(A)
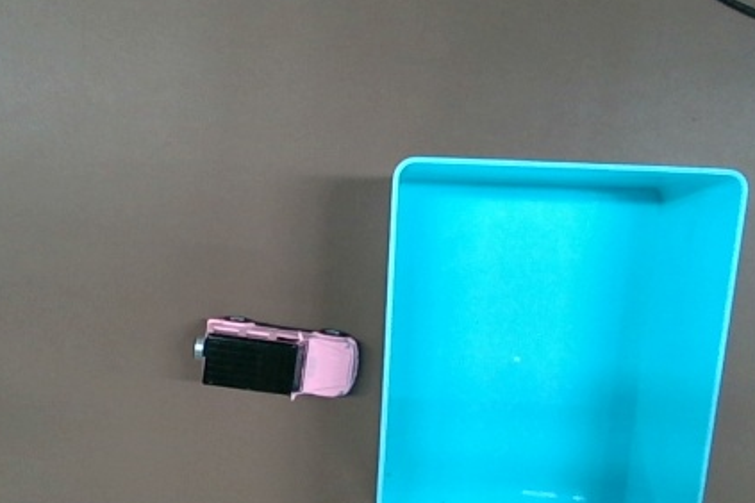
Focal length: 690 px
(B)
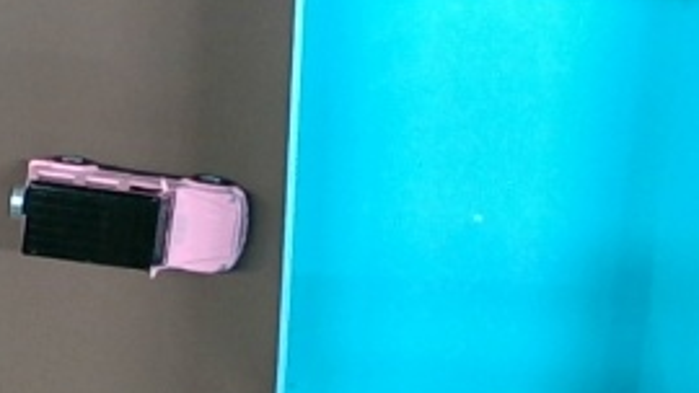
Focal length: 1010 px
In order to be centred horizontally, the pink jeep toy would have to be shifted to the right.
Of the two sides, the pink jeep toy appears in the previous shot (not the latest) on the left.
